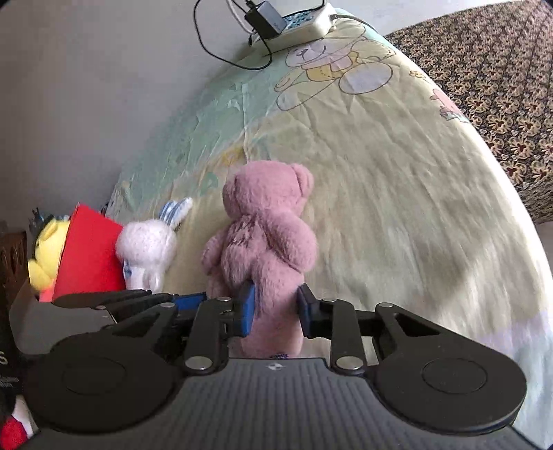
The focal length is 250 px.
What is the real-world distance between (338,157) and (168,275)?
0.765 feet

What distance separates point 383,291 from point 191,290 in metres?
0.192

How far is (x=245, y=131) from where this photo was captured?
325 mm

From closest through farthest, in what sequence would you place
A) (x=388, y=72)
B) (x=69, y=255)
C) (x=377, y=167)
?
(x=377, y=167), (x=388, y=72), (x=69, y=255)

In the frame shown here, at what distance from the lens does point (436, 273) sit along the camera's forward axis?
0.130 metres

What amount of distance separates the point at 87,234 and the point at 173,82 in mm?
422

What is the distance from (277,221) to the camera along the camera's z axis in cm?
14.5

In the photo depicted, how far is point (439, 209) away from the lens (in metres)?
0.144

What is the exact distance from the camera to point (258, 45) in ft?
1.327

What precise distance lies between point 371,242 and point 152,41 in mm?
592

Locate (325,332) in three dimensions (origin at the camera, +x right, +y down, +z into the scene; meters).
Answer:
(0.019, 0.042, 0.094)

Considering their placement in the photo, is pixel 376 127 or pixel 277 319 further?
pixel 376 127

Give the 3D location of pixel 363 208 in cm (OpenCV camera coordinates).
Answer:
(6.2, -1.3, 18.0)

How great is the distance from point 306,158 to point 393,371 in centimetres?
21.0

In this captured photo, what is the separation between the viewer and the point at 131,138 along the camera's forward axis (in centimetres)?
62.7

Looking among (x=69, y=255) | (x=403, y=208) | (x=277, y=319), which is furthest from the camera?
(x=69, y=255)

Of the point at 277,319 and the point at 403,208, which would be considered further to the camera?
the point at 403,208

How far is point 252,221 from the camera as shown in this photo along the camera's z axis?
0.542 ft

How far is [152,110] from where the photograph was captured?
1.861ft

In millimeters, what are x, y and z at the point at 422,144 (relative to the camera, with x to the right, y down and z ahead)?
(112, -62, 169)

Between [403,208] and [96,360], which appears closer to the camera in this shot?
[96,360]

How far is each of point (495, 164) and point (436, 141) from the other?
5.1 centimetres

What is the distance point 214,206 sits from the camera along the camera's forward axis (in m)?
0.292
